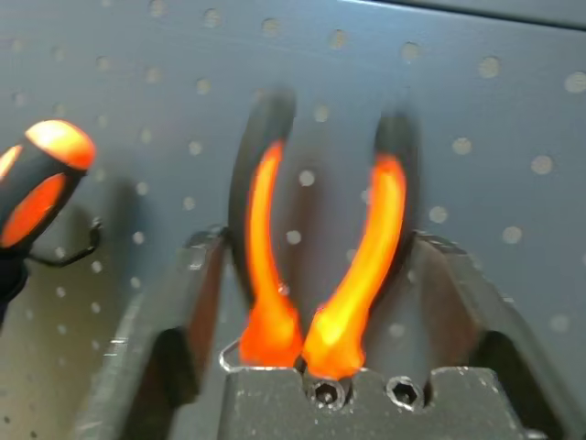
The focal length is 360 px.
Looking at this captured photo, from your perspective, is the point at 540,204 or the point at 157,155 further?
the point at 157,155

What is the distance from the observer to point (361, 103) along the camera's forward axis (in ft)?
0.426

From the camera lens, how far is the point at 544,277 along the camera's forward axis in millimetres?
124

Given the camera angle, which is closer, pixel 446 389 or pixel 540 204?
pixel 446 389

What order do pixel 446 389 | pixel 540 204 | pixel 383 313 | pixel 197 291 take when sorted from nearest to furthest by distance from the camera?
pixel 446 389 → pixel 197 291 → pixel 540 204 → pixel 383 313

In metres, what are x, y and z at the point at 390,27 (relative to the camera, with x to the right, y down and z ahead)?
(0.035, -0.064, 0.122)

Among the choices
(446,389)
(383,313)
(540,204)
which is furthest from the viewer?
(383,313)

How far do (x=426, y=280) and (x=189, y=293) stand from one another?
7.2 centimetres

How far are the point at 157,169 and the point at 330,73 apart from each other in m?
0.085

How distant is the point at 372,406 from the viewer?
58mm

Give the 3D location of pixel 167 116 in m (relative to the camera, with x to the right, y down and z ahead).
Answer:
(-0.051, -0.043, 0.155)

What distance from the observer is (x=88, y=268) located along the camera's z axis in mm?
191

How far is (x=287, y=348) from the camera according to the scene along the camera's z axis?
0.126 meters

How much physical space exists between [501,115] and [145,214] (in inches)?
5.86

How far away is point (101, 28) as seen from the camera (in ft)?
0.511

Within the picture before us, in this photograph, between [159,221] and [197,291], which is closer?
[197,291]

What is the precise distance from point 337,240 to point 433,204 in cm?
3.8

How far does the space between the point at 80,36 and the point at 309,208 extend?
12.7cm

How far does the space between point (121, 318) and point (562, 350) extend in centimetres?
19.7

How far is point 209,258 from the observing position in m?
0.102

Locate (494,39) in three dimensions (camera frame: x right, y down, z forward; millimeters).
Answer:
(66, -56, 114)

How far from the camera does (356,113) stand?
0.430 ft

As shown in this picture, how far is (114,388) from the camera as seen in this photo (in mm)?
66
